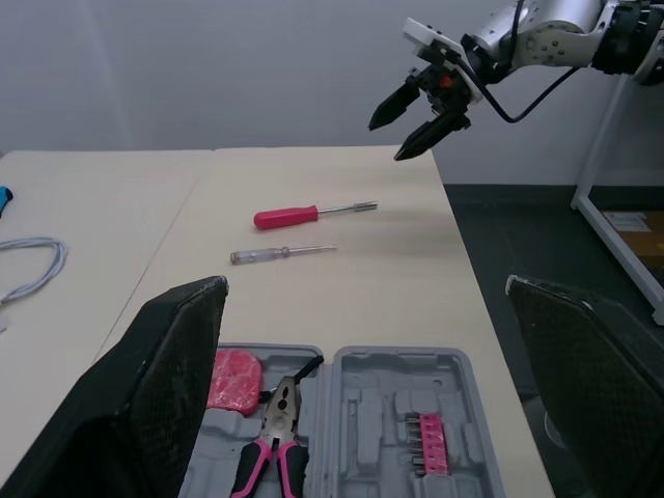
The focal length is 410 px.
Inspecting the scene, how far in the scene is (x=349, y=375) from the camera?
1.165 ft

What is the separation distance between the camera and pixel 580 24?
1.230 feet

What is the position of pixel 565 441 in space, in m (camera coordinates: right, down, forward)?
(0.044, 0.036, 0.078)

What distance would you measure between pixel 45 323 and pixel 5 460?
14.5cm

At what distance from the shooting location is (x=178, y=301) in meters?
0.07

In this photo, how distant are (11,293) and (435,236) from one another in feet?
1.63

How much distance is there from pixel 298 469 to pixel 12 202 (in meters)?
0.61

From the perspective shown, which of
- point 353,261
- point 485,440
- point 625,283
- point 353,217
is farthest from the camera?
point 625,283

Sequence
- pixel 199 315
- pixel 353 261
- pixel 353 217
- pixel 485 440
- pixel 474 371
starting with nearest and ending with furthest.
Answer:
1. pixel 199 315
2. pixel 485 440
3. pixel 474 371
4. pixel 353 261
5. pixel 353 217

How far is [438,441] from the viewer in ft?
0.98

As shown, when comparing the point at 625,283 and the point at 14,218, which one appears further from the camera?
the point at 625,283

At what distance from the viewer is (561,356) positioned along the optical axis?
0.08m

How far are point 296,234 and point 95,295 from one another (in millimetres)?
242

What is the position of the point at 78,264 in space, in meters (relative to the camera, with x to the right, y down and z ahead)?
(-0.316, 0.013, 0.493)

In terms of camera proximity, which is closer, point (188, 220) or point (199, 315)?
point (199, 315)

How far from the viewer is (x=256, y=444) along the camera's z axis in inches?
11.69

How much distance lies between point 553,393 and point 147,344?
0.252ft

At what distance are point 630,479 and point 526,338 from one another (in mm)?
35

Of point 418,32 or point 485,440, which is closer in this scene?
point 485,440

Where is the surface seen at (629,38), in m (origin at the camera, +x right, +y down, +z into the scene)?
(0.273, -0.200, 0.374)

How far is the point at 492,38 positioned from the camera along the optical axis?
1.370ft

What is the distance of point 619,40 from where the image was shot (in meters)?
0.38

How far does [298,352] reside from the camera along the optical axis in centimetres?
36.4
